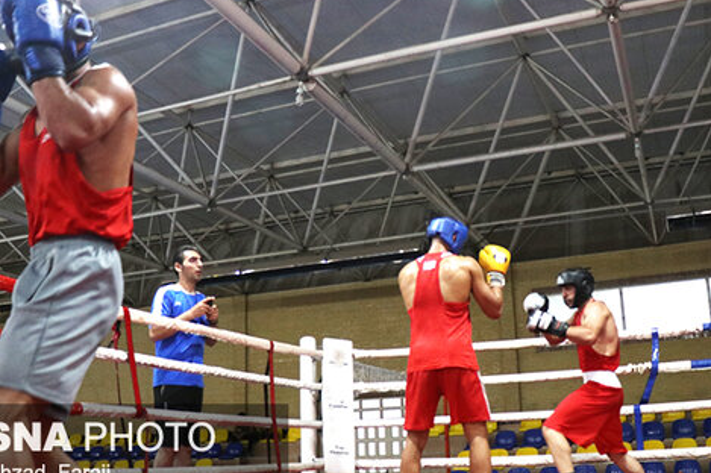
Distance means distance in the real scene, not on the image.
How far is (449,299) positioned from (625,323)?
9.65 metres

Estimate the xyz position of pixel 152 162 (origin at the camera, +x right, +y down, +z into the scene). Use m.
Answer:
(-3.13, -1.13, 11.75)

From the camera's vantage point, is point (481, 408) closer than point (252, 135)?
Yes

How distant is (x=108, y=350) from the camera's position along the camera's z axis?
9.57 feet

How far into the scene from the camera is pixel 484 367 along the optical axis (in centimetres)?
1283

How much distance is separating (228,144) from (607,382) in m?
8.46

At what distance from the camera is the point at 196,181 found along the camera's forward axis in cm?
1226

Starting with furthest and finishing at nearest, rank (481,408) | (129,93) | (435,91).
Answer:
(435,91) > (481,408) > (129,93)

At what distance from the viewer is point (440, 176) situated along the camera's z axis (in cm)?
1246

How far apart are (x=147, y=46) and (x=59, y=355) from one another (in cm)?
747

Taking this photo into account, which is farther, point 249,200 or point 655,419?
point 249,200

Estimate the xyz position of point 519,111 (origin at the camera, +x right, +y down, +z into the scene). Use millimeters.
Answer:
(2291, -1747, 10327)

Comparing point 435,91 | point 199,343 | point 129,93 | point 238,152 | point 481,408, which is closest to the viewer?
point 129,93

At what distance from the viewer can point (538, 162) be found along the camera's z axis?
39.6 ft

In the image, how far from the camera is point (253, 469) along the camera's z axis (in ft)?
12.5

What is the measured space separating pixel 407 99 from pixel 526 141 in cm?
250

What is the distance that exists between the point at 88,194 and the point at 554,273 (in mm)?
11739

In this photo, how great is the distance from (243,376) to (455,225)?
1358 millimetres

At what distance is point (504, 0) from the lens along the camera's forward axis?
25.3ft

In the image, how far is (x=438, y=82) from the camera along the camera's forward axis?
9406 millimetres

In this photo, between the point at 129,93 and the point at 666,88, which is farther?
the point at 666,88

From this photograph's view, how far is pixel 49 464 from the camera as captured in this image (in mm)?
1647

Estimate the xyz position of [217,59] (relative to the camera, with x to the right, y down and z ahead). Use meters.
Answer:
(-1.57, -2.02, 8.72)
